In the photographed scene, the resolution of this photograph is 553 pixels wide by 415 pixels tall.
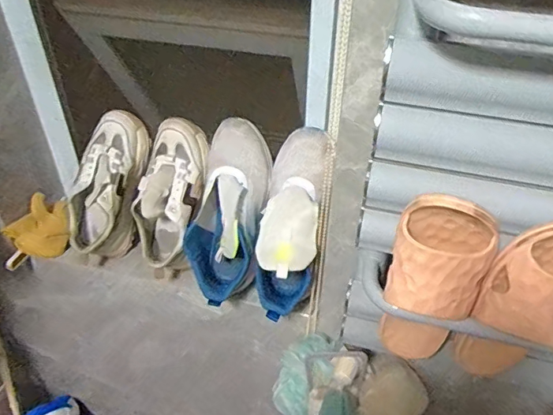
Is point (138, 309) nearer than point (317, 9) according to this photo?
No

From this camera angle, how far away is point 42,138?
2.788 feet

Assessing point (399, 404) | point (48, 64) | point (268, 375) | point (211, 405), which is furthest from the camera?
point (211, 405)

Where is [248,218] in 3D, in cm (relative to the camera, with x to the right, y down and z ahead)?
(-4.3, 1.7, 73.0)

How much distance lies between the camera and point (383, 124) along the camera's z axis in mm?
451

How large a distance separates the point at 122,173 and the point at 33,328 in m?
0.443

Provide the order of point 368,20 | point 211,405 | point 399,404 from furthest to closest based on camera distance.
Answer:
point 211,405 → point 399,404 → point 368,20

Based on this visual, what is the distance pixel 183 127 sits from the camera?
2.517 ft

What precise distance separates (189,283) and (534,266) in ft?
1.912

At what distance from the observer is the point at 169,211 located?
74.6 cm

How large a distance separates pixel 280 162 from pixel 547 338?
436mm

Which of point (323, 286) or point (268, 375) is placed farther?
point (268, 375)

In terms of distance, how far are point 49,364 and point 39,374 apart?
38 mm

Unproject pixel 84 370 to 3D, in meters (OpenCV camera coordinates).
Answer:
(-0.449, 0.381, 1.092)

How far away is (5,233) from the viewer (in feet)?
2.727

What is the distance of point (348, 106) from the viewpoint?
21.20 inches

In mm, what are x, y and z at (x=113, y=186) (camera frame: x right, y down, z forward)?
(-267, -34, 764)

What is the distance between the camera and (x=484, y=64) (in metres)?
0.404

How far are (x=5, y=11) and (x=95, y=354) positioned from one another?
72.0 cm

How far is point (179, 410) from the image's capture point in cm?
107.9

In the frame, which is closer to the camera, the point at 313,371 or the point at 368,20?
the point at 368,20

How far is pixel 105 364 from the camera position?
110.3 cm

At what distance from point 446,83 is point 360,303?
0.312 meters
